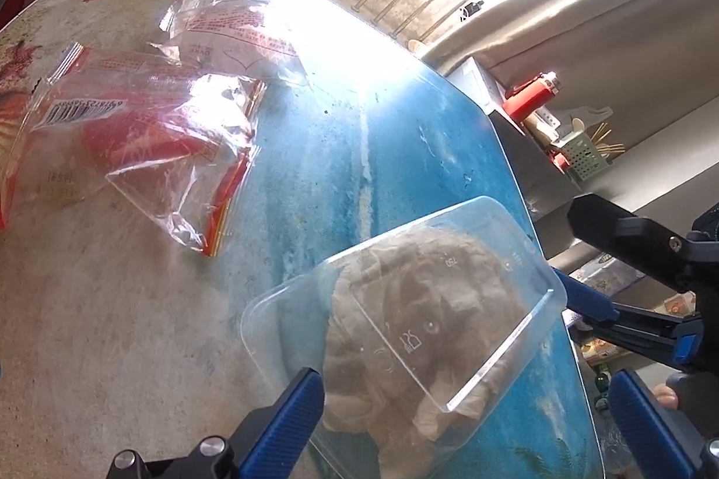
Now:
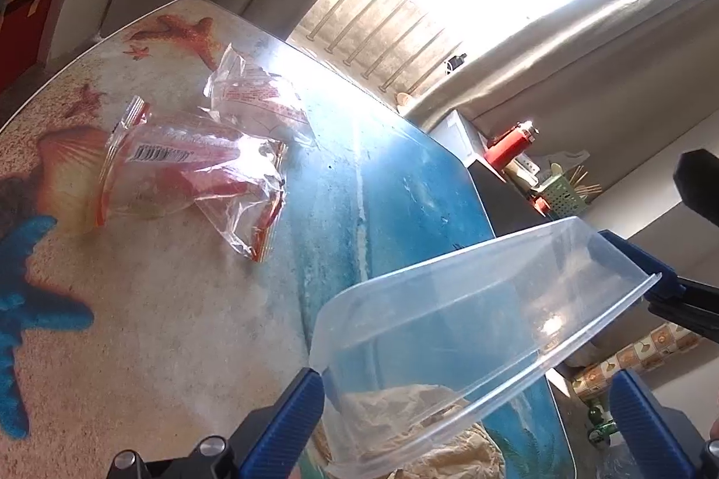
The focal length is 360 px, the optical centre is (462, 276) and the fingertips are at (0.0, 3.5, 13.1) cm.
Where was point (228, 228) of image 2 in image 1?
[169, 208]
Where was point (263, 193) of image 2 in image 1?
[226, 151]
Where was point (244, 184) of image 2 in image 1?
[196, 141]
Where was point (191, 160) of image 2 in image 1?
[120, 113]
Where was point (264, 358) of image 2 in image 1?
[226, 402]
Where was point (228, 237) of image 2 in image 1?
[168, 222]
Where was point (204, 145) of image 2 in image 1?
[143, 91]
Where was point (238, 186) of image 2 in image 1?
[189, 143]
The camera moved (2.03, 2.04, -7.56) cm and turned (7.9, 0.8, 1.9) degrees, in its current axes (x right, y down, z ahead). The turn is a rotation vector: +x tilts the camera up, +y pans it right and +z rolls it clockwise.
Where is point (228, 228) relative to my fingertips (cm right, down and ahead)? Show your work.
Match in image 1: (169, 208)
Lens distortion: too large to triangulate
Depth ≈ 18.5 cm
Right of the camera ≈ -14.3 cm
Down from the camera ≈ -2.9 cm
Offset = (right, down, depth) − fingertips = (-14.3, -2.9, 18.5) − (0.0, 3.5, 13.1) = (-14.3, -6.4, 5.4) cm
Between the fingers? no
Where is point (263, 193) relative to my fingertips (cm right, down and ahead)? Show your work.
Match in image 1: (226, 151)
Lens distortion: too large to triangulate
Depth ≈ 20.8 cm
Right of the camera ≈ -13.2 cm
Down from the camera ≈ -5.5 cm
Offset = (right, down, depth) − fingertips = (-13.2, -5.5, 20.8) − (0.0, 3.5, 13.1) = (-13.2, -9.0, 7.7) cm
Between the fingers? no
